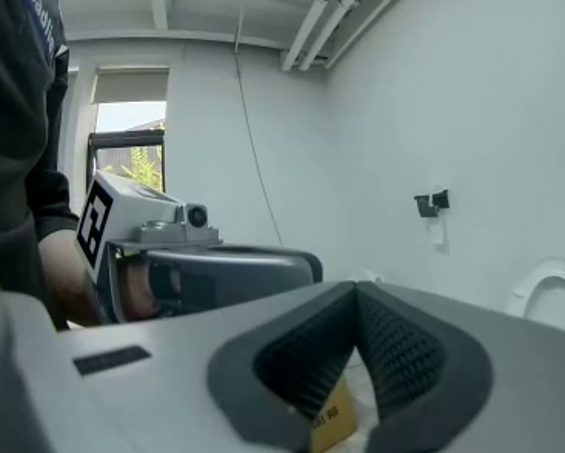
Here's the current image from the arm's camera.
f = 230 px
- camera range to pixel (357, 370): 5.0 ft.
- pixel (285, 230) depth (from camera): 6.8 ft.
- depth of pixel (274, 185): 6.8 ft.
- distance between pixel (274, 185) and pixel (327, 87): 4.1 ft.
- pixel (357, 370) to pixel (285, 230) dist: 4.0 ft.
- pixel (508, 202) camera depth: 2.5 ft.
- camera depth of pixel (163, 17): 4.7 ft.
